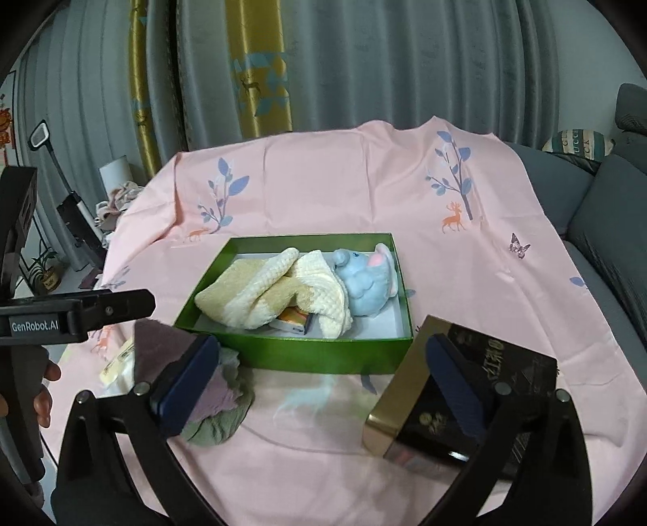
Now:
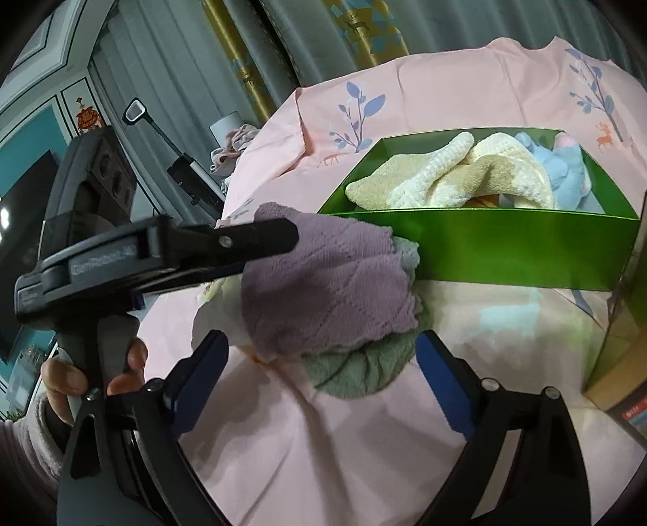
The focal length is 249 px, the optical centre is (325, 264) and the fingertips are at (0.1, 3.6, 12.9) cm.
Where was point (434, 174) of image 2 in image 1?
[255, 294]
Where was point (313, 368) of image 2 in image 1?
[183, 430]
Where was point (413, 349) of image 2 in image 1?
[241, 416]
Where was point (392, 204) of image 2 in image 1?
[224, 317]
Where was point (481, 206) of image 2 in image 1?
[290, 319]
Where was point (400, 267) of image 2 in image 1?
[222, 373]
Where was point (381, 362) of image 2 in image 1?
[221, 425]
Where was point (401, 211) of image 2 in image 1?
[225, 330]
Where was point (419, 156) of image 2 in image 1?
[255, 263]
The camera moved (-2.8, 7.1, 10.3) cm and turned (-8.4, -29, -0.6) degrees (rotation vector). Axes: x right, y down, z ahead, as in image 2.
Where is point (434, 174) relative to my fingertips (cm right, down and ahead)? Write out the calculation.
Same point in image 1: (255, 294)
Lens distortion: too large to triangulate
Depth ~ 19.2 cm
Right of the camera ~ 9.5 cm
Down from the camera ~ -7.9 cm
Offset = (right, down, depth) - fingertips = (9.5, -7.9, 19.2) - (0.1, 3.6, 12.9) = (9.4, -11.5, 6.3) cm
Between the fingers? no
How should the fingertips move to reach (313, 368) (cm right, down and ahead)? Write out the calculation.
Same point in image 1: (183, 430)
Lens distortion: too large to triangulate
Depth ~ 14.6 cm
Right of the camera ~ -0.7 cm
Down from the camera ~ 6.5 cm
Offset = (right, down, depth) - fingertips = (-0.7, 6.5, 14.6) - (0.1, 3.6, 12.9) = (-0.8, 2.9, 1.7) cm
Between the fingers? no
